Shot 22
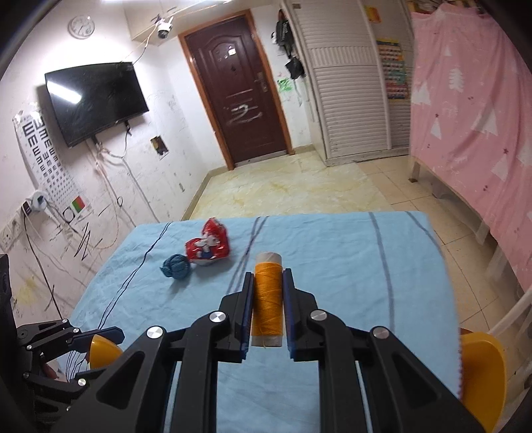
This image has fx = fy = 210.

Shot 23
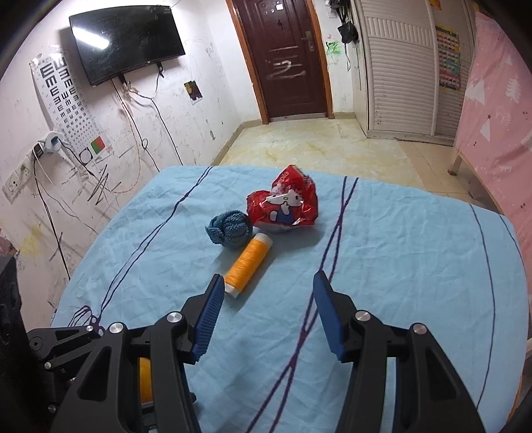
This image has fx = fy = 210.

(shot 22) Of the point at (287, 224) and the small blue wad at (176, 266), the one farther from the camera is the point at (287, 224).
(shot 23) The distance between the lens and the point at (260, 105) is 221cm.
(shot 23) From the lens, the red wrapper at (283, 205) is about 17cm away.
